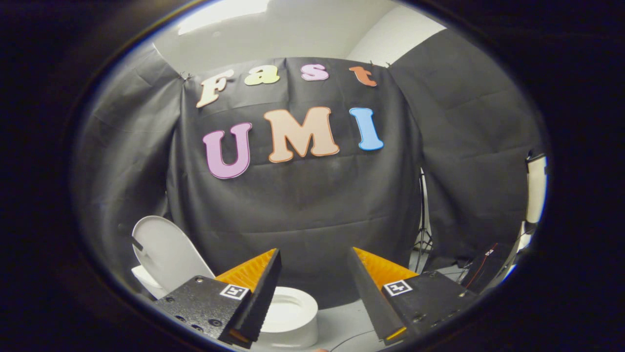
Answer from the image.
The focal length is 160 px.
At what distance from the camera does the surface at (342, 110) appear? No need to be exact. roughly 808 mm
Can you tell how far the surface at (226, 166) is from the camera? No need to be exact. roughly 689 mm
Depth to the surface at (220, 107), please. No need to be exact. roughly 733 mm
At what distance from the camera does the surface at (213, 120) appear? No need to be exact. roughly 719 mm
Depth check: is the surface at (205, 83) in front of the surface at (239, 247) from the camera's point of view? no
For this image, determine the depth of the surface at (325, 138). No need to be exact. roughly 757 mm
